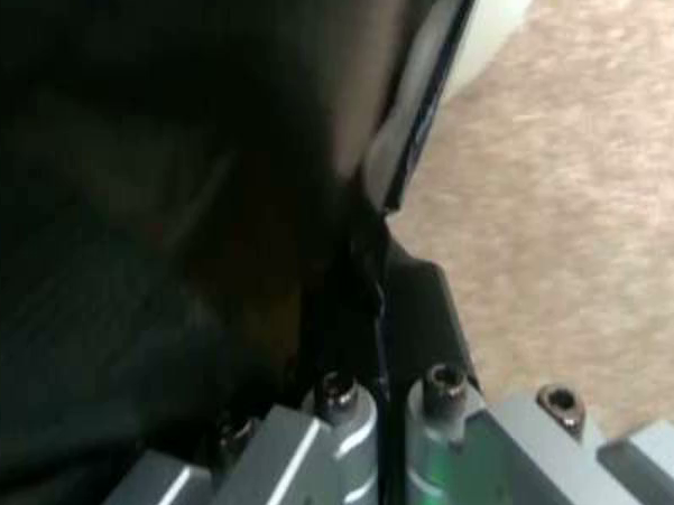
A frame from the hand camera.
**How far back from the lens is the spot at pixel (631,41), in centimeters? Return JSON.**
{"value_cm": 38.5}

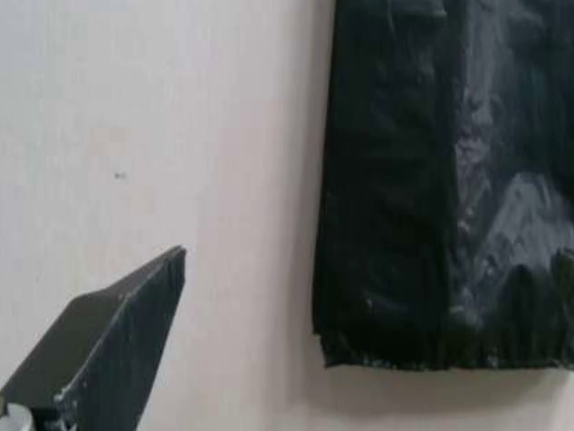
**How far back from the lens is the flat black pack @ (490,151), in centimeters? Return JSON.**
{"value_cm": 33.9}

